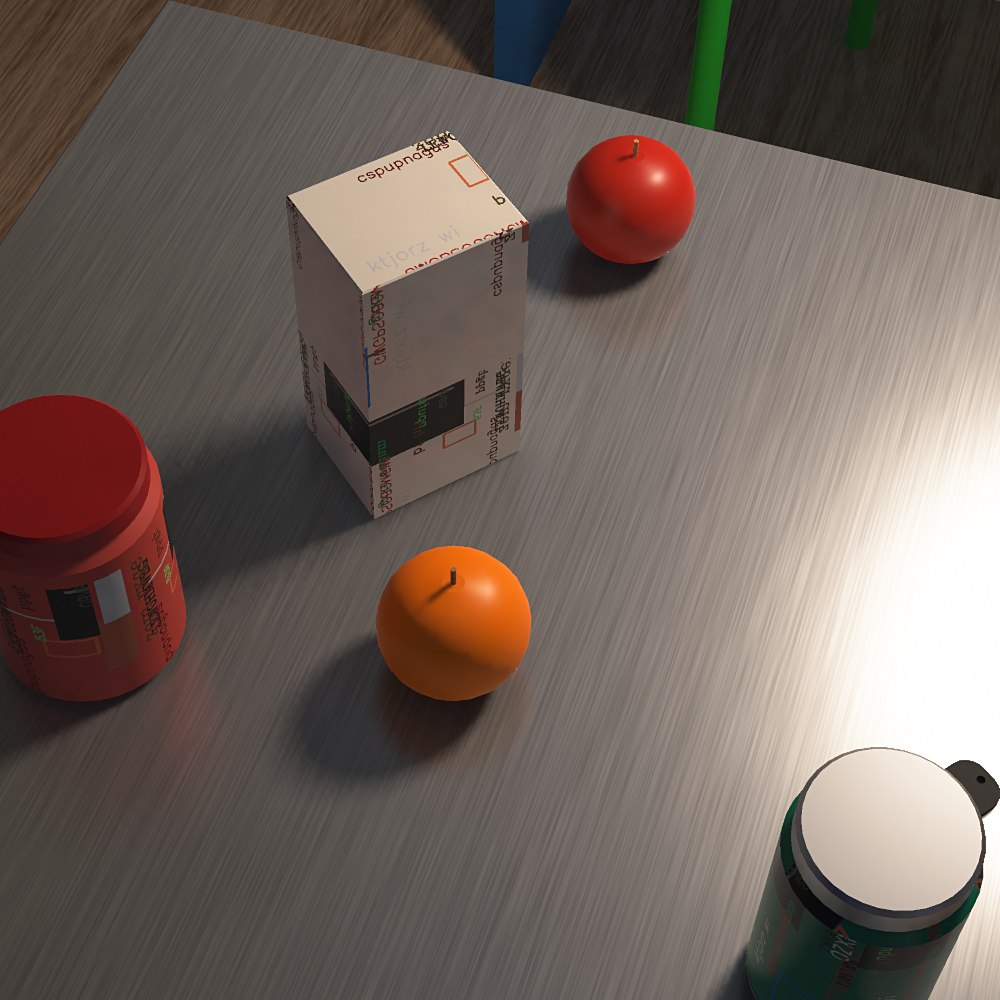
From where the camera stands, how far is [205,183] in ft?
3.547

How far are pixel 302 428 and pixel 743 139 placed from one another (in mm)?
321

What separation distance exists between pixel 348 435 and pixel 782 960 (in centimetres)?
32.7

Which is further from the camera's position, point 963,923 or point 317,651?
point 317,651

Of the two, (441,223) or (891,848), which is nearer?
(891,848)

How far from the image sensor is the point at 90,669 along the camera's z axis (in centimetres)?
85.2

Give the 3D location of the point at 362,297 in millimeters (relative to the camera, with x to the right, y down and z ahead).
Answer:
(-58, -85, 818)

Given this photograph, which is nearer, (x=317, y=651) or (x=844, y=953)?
(x=844, y=953)

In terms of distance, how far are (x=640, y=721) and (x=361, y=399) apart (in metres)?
0.192

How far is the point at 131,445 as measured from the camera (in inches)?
31.93

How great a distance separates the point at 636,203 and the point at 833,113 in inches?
46.03

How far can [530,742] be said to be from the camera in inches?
34.29

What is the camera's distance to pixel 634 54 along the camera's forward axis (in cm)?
215.5

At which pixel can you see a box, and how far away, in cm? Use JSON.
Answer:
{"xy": [410, 319], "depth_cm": 84.7}

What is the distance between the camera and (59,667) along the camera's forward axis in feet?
2.789

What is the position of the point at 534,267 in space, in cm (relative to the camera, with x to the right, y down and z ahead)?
(1.9, -12.5, 104.7)

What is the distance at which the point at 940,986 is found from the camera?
0.805m

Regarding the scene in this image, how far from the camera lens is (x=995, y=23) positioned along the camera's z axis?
7.211 feet
